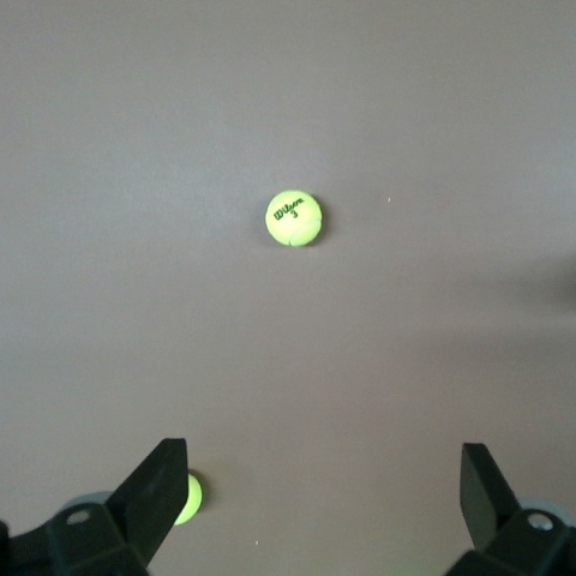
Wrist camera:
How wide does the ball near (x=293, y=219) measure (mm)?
approx. 67 millimetres

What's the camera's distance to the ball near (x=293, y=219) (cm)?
approx. 56 centimetres

